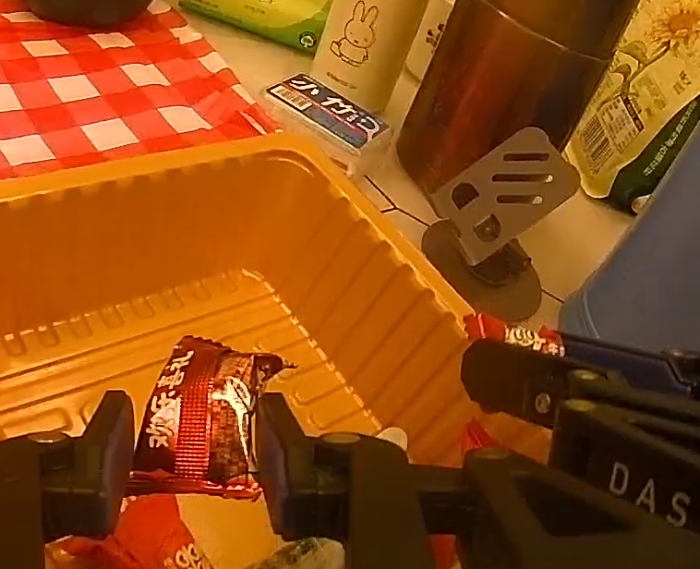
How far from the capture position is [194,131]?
1.391 feet

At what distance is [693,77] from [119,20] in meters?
0.472

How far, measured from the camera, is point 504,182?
1.306ft

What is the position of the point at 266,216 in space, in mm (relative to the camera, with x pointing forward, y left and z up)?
(347, 42, 34)

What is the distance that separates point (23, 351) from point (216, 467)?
0.167 meters

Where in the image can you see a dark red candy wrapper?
(206, 428)

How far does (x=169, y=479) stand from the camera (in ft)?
0.480

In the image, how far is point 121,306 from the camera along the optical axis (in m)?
0.311

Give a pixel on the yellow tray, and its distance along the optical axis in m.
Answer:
(67, 201), 0.263 m

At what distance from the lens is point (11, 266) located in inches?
10.17

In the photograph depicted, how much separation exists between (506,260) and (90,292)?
27.0cm

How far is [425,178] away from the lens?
18.91 inches

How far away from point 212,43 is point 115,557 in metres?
0.431

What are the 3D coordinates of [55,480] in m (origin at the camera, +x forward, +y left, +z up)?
(0.092, 0.042, -0.030)

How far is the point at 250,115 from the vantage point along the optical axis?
1.464 feet

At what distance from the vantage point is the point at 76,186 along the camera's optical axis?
264 millimetres

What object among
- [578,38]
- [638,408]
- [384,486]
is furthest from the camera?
[578,38]

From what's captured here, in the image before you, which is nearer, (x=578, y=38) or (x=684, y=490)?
(x=684, y=490)

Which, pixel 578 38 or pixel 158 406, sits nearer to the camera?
pixel 158 406
